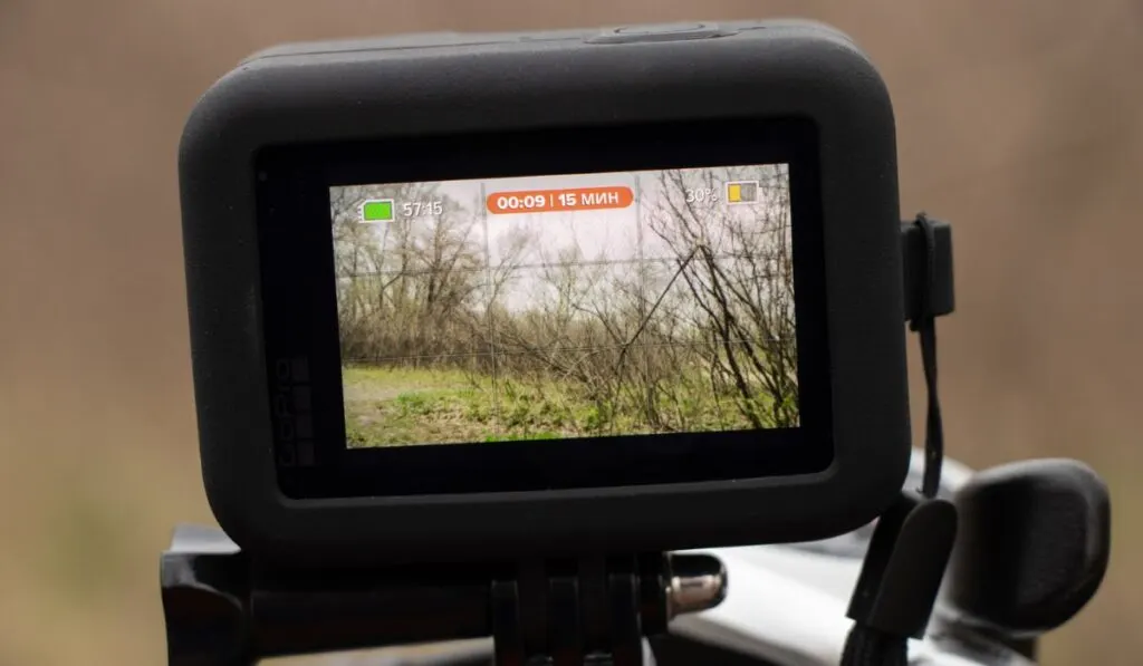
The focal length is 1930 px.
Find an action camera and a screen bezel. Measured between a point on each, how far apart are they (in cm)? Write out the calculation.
Action camera: at (545, 296), depth ≈ 20.5 cm
Screen bezel: at (520, 461), depth ≈ 20.6 cm
Offset across the image ≈ 1.8 cm
Depth offset = 20.6 - 20.5 = 0.1 cm
Total distance = √(offset across the image² + depth offset²) = √(1.8² + 0.1²) = 1.8 cm
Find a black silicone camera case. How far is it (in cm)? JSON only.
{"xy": [545, 102], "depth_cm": 19.8}
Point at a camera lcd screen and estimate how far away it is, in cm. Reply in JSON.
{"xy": [545, 307], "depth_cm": 20.5}
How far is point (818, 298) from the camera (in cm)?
20.3
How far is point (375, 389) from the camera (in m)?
0.207
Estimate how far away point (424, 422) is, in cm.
20.7
